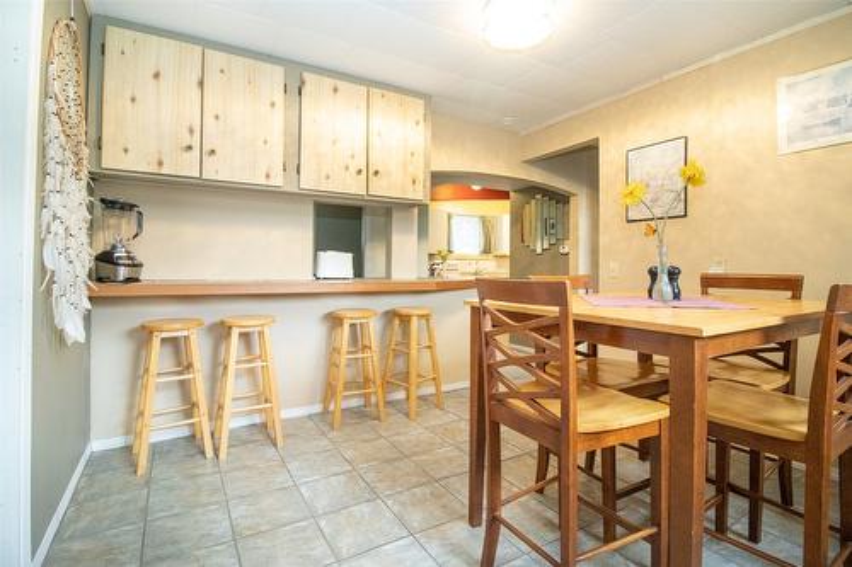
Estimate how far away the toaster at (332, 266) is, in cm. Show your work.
Endpoints: (314, 264), (354, 264)
Actual size: about 31.0 cm
Apparent size = 354 - 314 = 40 px
Focal length: about 410 px
Depth = focal length * actual size / apparent size = 410 * 31.0 / 40 = 317.8 cm
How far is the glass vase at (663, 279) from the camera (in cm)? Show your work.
Endpoints: (663, 242), (663, 301)
Actual size: about 25.8 cm
Apparent size = 301 - 242 = 59 px
Depth = focal length * actual size / apparent size = 410 * 25.8 / 59 = 179.3 cm
